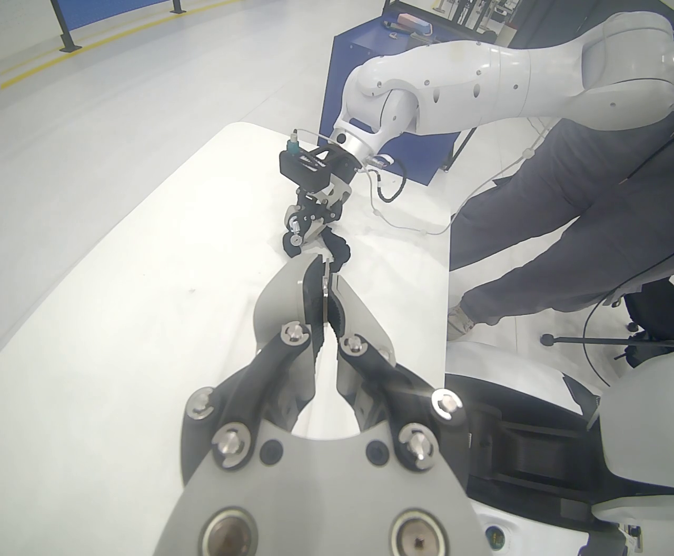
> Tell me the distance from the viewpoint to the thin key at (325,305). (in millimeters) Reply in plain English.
The thin key at (325,305) sits 123 mm from the camera.
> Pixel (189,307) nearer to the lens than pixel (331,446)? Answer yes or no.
no
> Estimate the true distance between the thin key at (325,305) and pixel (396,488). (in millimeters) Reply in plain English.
Measured point to point, the thin key at (325,305) and pixel (396,488) are 79 mm apart.
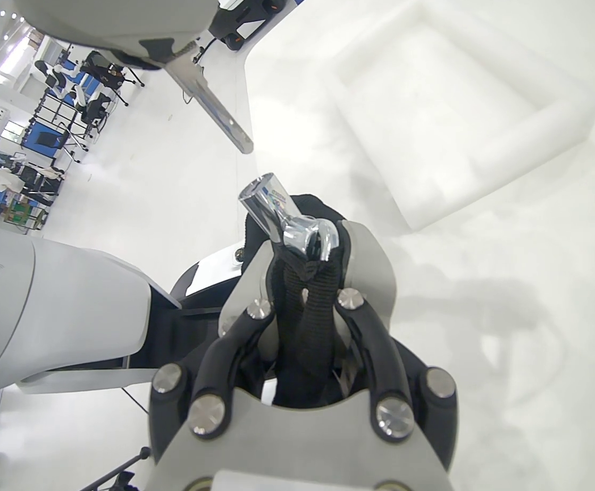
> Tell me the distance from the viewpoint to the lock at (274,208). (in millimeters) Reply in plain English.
The lock at (274,208) sits 100 mm from the camera.
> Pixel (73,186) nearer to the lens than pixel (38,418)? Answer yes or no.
no
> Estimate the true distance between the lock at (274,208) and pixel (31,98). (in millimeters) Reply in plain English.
Measured point to point, the lock at (274,208) and pixel (31,98) are 6393 mm apart.
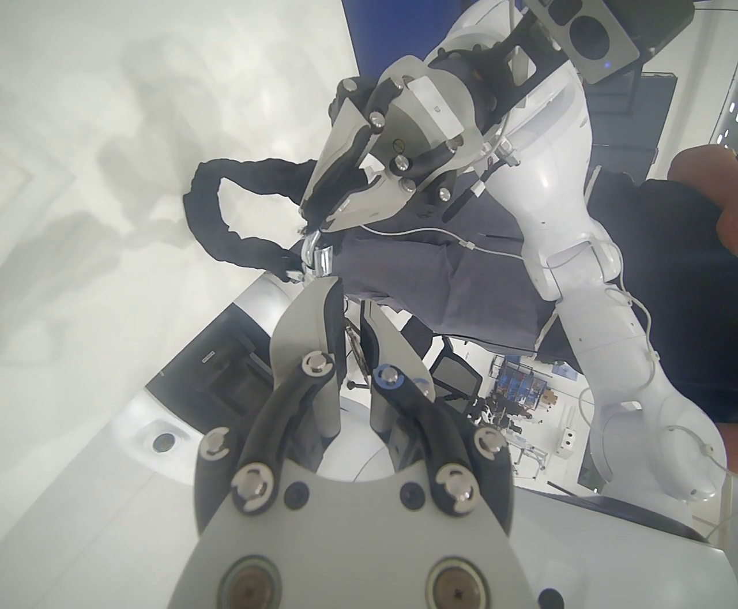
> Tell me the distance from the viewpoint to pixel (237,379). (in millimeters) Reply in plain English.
Pixel (237,379) sits 858 mm from the camera.
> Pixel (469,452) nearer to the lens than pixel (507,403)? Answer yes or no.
yes
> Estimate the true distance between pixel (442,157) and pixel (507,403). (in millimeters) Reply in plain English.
Measured point to point, pixel (442,157) and pixel (507,403) are 6102 mm apart.
